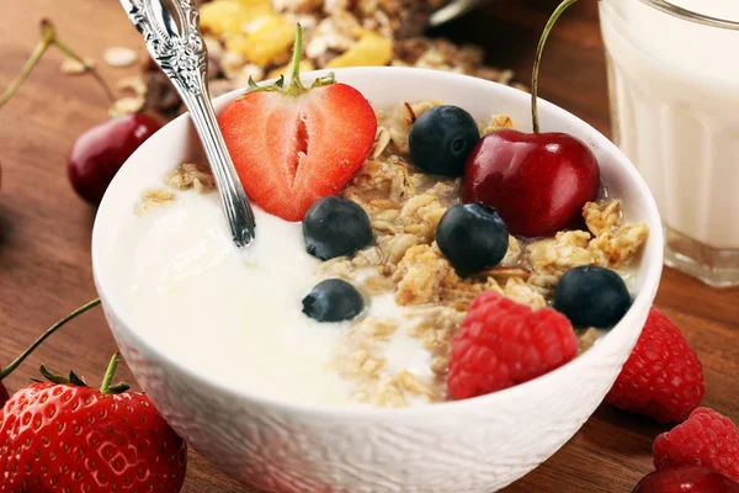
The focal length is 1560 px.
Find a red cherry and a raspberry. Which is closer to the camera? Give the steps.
Red cherry: pixel (531, 179), depth ~ 30.2 cm
Raspberry: pixel (506, 345), depth ~ 26.3 cm
Compare the depths: 26.3 < 30.2
Answer: raspberry
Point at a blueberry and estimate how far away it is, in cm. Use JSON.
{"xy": [591, 297], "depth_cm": 27.8}
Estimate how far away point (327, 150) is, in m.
0.32
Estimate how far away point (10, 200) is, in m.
0.41
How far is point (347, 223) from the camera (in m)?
0.30
